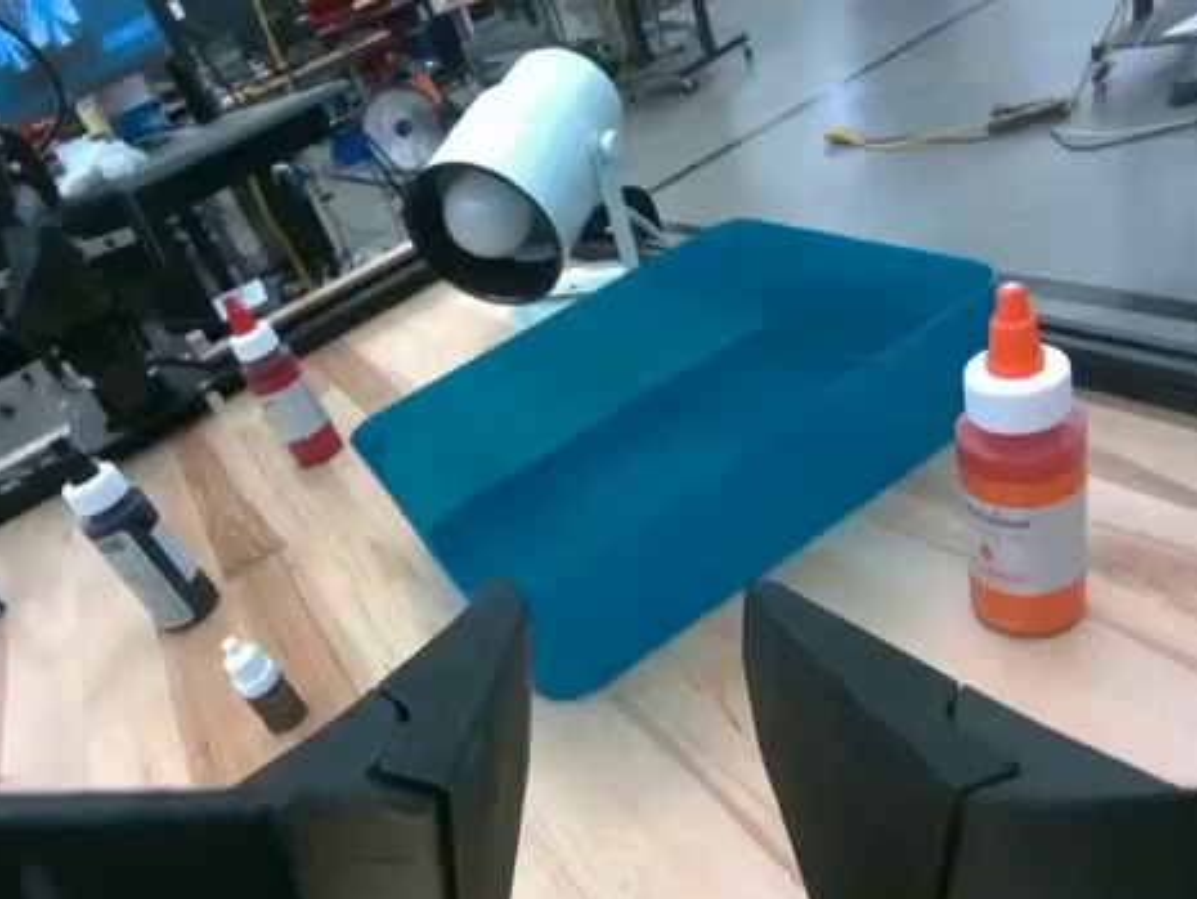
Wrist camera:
### Would the blue rectangular tray at x=649, y=446 slide through a gap that the orange-capped food coloring bottle at x=1023, y=428 only barely fits through?
No

### To fill a windowsill from end to end, which would you need a greater number of, the blue rectangular tray at x=649, y=446 or the orange-capped food coloring bottle at x=1023, y=428?
The orange-capped food coloring bottle

### To centre the orange-capped food coloring bottle at x=1023, y=428 in a zoomed-in view, which direction should the view window pan, left or right?
Right

